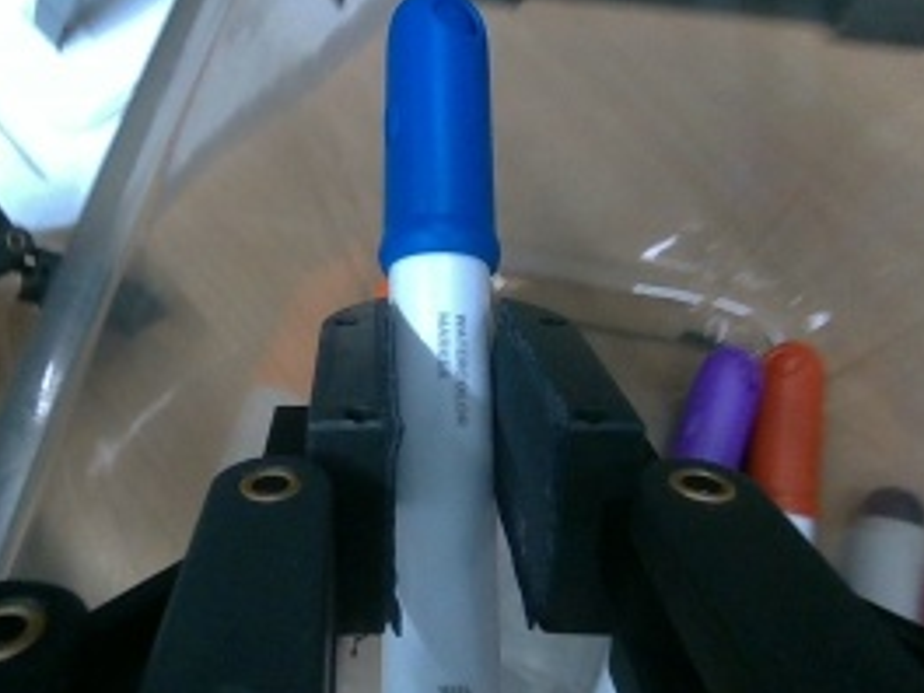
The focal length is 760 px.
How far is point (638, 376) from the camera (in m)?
0.224
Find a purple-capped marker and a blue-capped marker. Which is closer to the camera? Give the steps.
Purple-capped marker: at (722, 404), depth ≈ 19.7 cm
Blue-capped marker: at (439, 138), depth ≈ 11.9 cm
Comparison: 11.9 < 19.7
Closer: blue-capped marker
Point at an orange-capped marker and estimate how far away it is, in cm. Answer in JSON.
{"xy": [789, 421], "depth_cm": 19.6}
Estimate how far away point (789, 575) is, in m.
0.061
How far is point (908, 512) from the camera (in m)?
0.190
